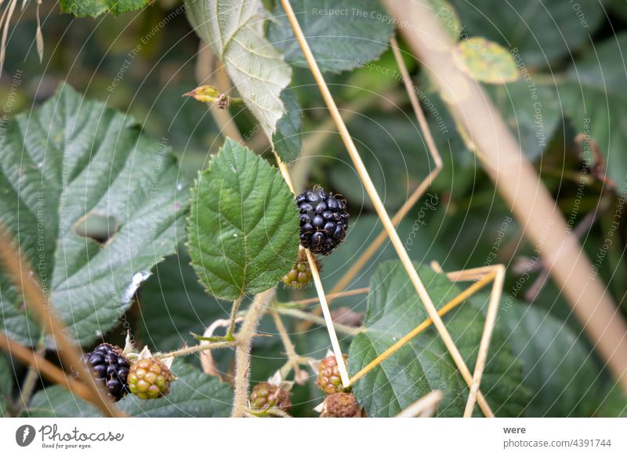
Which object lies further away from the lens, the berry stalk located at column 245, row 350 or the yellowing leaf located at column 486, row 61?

the yellowing leaf

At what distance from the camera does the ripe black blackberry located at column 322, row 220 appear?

9.1 inches

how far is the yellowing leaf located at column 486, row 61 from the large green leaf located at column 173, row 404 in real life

6.4 inches

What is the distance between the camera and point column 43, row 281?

10.3 inches

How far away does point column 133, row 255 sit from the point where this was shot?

10.1 inches

